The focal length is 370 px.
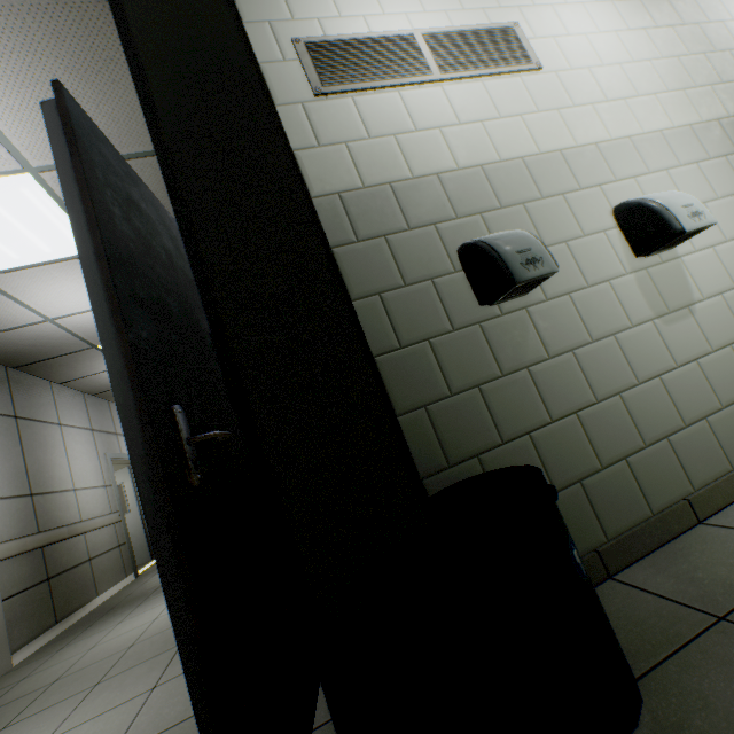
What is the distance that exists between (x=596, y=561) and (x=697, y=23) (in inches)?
140

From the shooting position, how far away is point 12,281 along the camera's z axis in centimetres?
339

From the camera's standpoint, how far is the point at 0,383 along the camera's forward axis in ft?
14.9

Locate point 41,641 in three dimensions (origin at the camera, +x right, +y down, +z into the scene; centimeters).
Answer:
(-343, 290, 388)

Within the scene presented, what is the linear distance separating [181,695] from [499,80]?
3.51 m

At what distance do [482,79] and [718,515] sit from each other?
7.74ft

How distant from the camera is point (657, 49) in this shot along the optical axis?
2336 millimetres

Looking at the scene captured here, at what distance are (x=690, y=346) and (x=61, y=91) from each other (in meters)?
2.63

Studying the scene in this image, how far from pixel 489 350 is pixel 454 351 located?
0.52 ft

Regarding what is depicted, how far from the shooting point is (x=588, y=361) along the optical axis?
1644 millimetres

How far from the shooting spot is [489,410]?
1.49m

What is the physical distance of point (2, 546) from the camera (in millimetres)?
3740

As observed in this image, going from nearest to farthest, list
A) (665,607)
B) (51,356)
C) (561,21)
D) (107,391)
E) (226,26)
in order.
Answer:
(226,26), (665,607), (561,21), (51,356), (107,391)

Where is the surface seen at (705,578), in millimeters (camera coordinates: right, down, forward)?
(1109, 693, 1201)

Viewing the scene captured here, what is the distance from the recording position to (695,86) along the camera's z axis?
2.31 metres

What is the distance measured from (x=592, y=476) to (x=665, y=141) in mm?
2027

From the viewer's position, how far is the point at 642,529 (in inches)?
57.8

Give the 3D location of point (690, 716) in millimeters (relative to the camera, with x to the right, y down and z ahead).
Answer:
(716, 771, 811)

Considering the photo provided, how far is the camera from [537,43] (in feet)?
6.99

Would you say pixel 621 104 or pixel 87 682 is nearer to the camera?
pixel 621 104

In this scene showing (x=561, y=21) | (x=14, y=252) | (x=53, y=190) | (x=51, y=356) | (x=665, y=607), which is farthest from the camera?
(x=51, y=356)

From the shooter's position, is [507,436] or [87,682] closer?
[507,436]

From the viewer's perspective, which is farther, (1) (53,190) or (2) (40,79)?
(1) (53,190)
